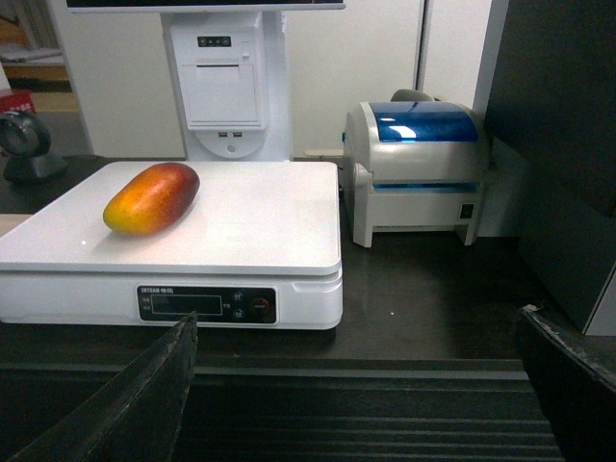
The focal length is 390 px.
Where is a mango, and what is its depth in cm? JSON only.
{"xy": [150, 199], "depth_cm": 37.6}
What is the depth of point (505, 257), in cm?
52.2
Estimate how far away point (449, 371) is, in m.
0.38
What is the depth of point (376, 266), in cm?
50.9
